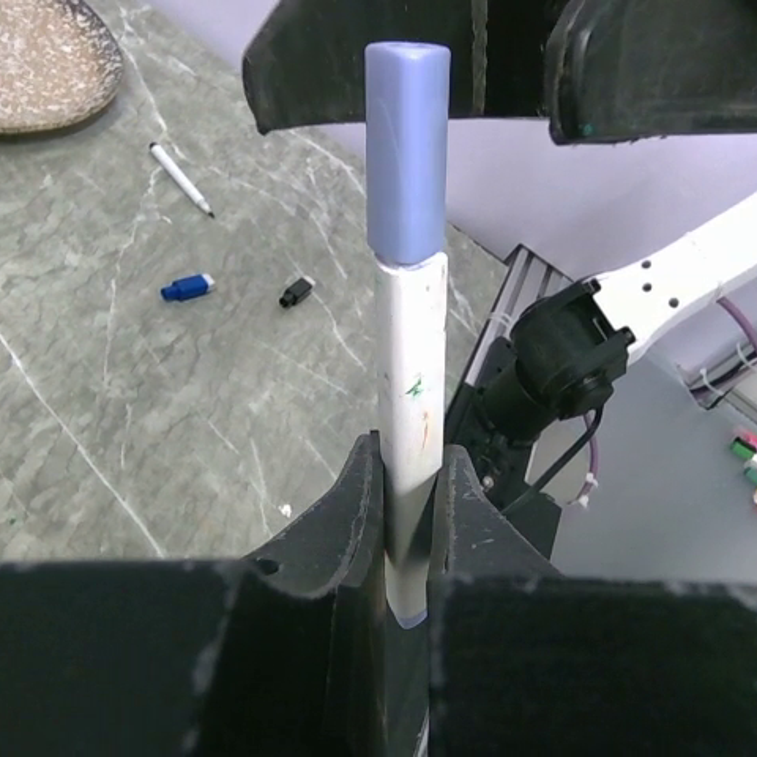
**How big is the blue cap @ (406, 71) along its longest side? No need to be exact.**
Approx. 31 mm.

**Quick one: depth of the white pen @ (156, 150)? No need to be exact.**
Approx. 528 mm.

**Could you estimate how far the blue cap @ (406, 71) is from the camera? No need to be exact.**
Approx. 83 mm.

